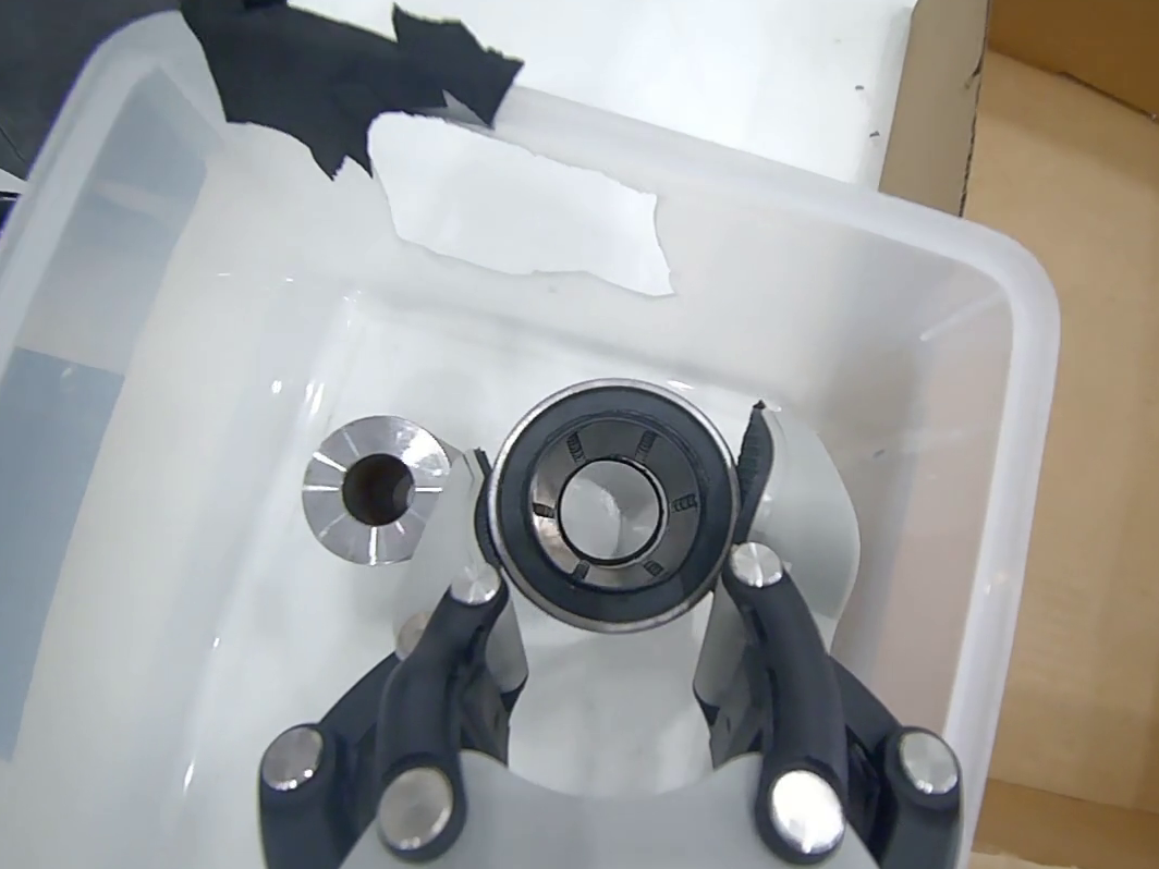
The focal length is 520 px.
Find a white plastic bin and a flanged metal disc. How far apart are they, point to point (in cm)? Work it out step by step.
White plastic bin: pixel (190, 306), depth ≈ 13.1 cm
Flanged metal disc: pixel (374, 478), depth ≈ 13.6 cm
Gap across the image ≈ 6.5 cm
Depth gap = 13.6 − 13.1 = 0.5 cm
Straight-line distance = √(gap across the image² + depth gap²) = √(6.5² + 0.5²) = 6.5 cm
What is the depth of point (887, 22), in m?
0.22
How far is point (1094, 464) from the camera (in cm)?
19.9
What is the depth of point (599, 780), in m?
0.17
